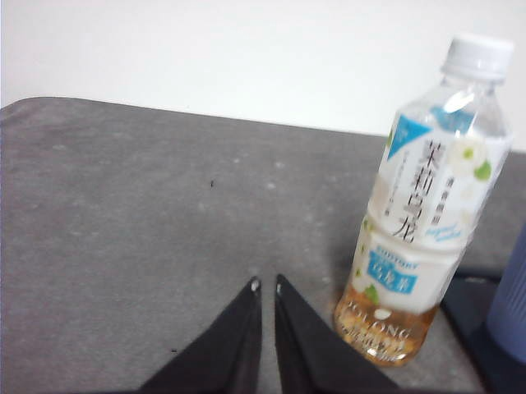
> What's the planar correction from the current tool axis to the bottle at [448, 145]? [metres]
0.091m right; 0.029m up
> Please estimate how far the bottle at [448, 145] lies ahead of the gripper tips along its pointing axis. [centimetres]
Around 8.4cm
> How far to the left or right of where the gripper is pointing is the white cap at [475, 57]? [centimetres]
10.3cm right
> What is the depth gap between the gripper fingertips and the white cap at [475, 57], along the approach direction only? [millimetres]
Around 98mm
